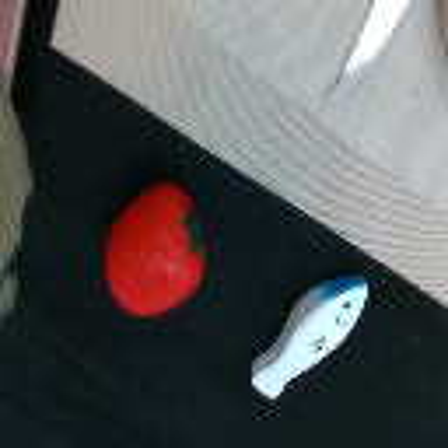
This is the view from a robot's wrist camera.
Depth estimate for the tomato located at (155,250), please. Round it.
About 25 centimeters.
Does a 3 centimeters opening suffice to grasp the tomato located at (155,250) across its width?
nope
